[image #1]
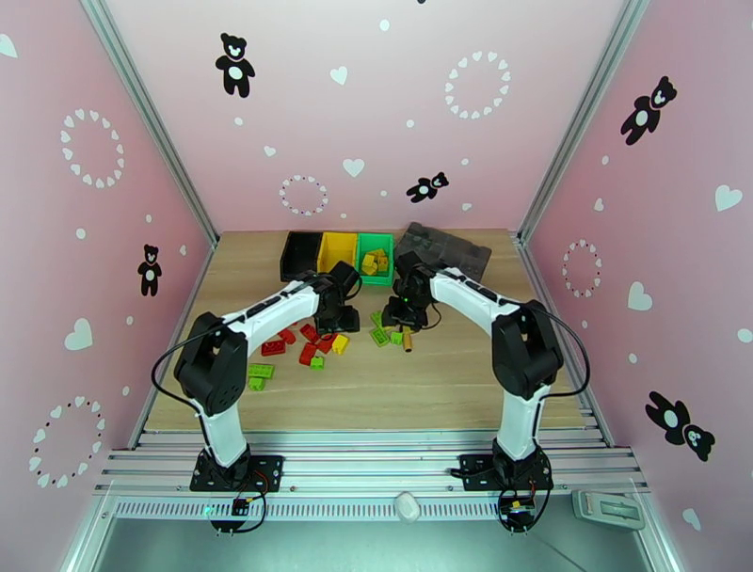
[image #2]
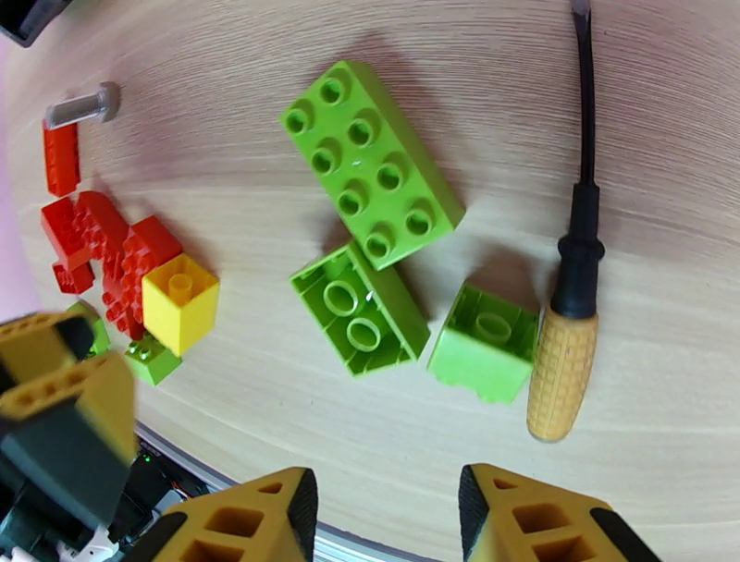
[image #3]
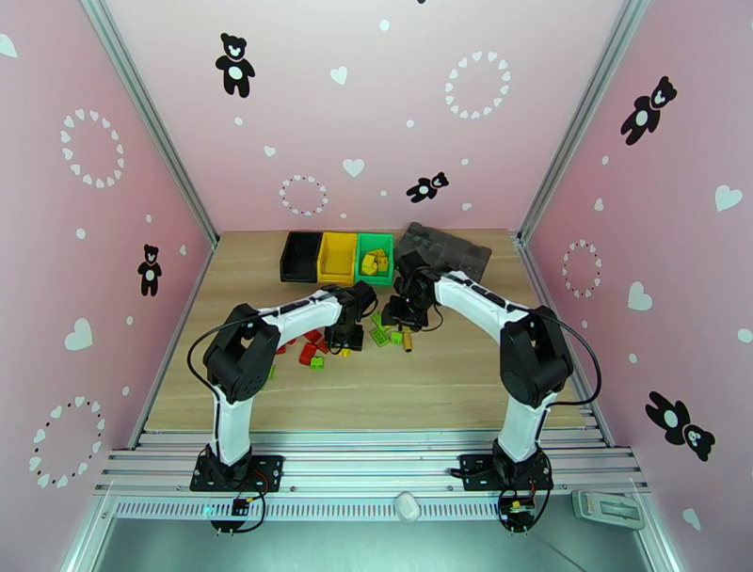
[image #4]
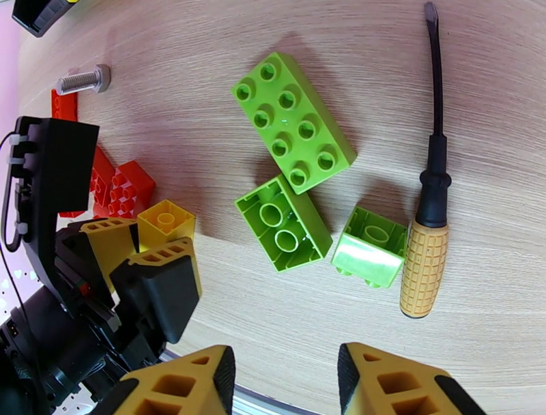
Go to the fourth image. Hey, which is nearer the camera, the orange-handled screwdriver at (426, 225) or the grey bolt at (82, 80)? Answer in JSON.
{"answer": "orange-handled screwdriver"}
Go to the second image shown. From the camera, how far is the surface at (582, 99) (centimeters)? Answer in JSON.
{"answer_cm": 9.4}
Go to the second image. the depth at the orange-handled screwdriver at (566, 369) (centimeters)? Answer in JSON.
{"answer_cm": 11.7}
